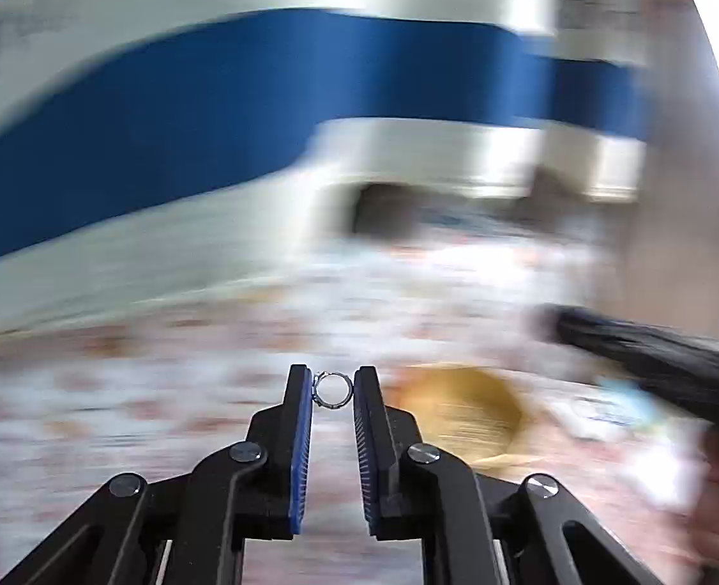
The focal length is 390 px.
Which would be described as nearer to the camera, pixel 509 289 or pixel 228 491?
pixel 228 491

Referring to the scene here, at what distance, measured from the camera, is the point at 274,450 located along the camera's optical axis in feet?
0.276

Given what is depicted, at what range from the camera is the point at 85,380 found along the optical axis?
0.222 metres

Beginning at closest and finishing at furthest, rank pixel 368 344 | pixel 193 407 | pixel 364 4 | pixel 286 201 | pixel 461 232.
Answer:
pixel 286 201, pixel 364 4, pixel 193 407, pixel 368 344, pixel 461 232

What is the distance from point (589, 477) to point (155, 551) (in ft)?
1.138

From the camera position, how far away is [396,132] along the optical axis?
23.3 cm

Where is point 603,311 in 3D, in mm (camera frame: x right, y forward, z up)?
(313, 432, -27)

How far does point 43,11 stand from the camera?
9.4 centimetres

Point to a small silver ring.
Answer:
(333, 390)

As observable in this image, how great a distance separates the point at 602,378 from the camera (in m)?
0.426

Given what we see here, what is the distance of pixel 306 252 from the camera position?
0.175 m

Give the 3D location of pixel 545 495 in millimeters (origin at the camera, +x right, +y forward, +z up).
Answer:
(39, 67, -42)

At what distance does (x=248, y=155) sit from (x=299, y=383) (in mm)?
82

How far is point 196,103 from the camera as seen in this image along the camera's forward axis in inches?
4.58

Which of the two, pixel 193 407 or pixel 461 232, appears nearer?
pixel 193 407

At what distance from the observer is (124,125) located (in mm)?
111

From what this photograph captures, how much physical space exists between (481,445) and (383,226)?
7.89 inches

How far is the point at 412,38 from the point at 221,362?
0.829ft
